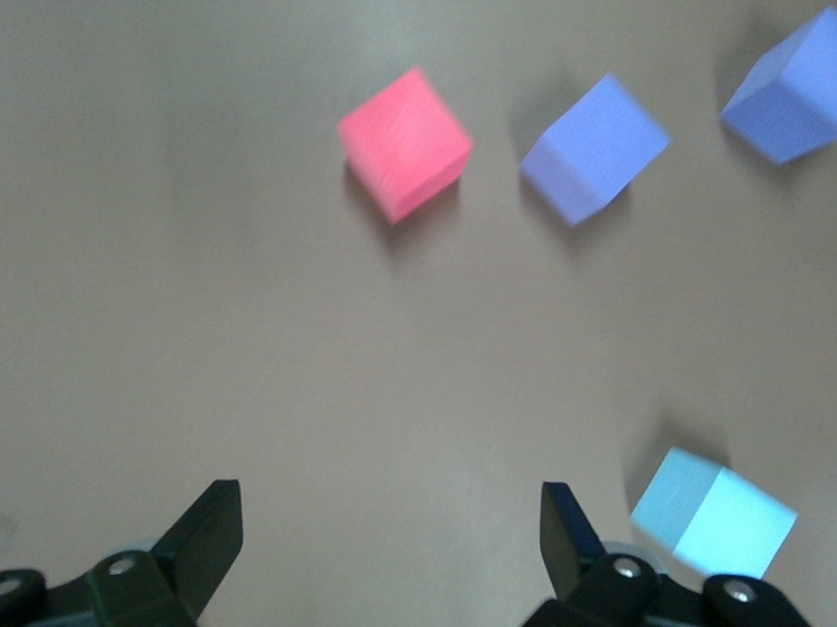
Increasing the gripper's distance from the light blue foam cube at (725,528) requires a lateral move to the left.
Gripper direction (vertical, image) to get closer to the block at (603,143): up.
In image coordinates, the gripper lies on the following side of the block at (603,143): left.
The light blue foam cube at (725,528) is the target; the vertical direction the block at (603,143) needs to travel in the image is down.
